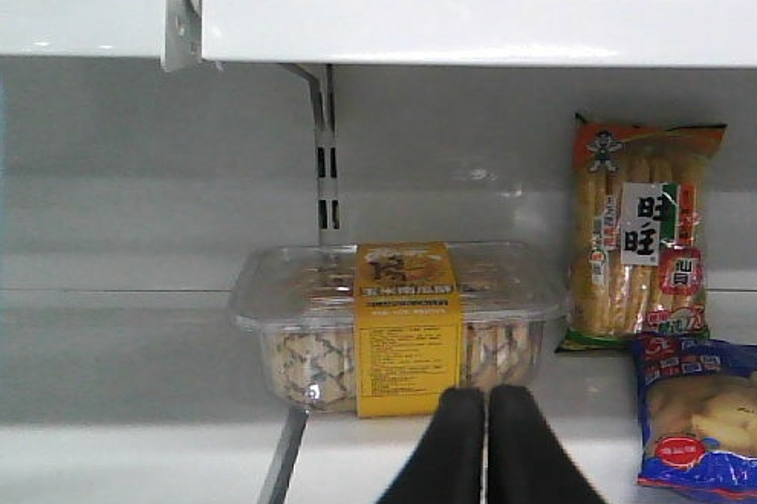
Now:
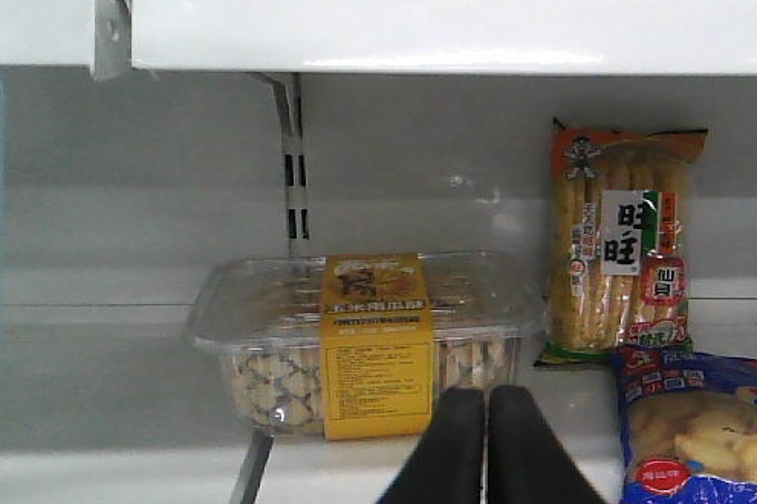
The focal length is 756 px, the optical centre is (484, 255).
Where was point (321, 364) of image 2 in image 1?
[355, 344]
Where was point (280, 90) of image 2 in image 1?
[315, 85]
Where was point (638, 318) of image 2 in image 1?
[656, 306]
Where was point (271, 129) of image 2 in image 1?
[305, 122]
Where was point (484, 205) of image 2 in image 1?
[507, 197]
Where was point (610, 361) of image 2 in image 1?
[630, 347]
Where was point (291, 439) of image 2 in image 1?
[325, 415]
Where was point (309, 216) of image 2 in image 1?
[339, 206]
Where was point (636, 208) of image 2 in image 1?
[656, 200]
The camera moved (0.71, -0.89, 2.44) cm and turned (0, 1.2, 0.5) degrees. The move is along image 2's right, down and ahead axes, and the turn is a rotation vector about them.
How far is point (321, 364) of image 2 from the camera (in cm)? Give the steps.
Match in image 1: (355, 344)
Lens distortion: small
Corrected for the turn = (355, 344) rotated by (0, -1.2, -0.5) degrees = (339, 346)
Shift in x = 339 - 321 = 18 px
Pixels from centre = 339 - 484 = -145 px
Depth = (focal length * move right - pixels from centre * move ahead) / shift = (756 * 0.71 - (-145) * 2.44) / 18 = (536.76 - (-353.8)) / 18 = 890.56 / 18 = 49.5 cm
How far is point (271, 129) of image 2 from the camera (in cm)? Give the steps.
Match in image 1: (305, 122)
Lens distortion: small
Corrected for the turn = (305, 122) rotated by (0, -1.2, -0.5) degrees = (287, 123)
Shift in x = 287 - 271 = 16 px
Pixels from centre = 287 - 484 = -197 px
Depth = (focal length * move right - pixels from centre * move ahead) / shift = (756 * 0.71 - (-197) * 2.44) / 16 = (536.76 - (-480.68)) / 16 = 1017.44 / 16 = 63.6 cm
